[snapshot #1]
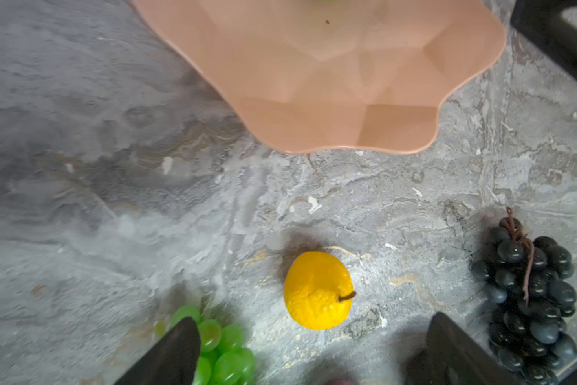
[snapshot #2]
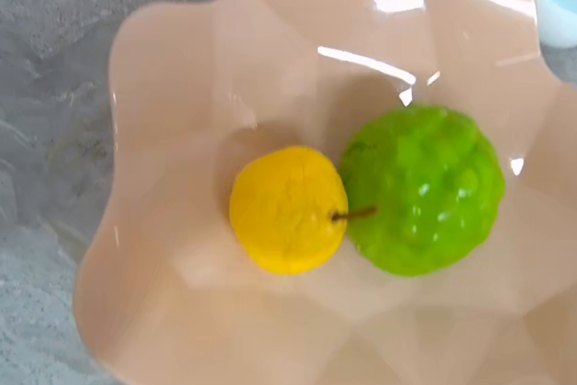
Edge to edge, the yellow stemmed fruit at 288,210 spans 49 millimeters.
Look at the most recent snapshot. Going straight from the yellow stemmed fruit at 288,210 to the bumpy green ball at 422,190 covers 55 millimeters.
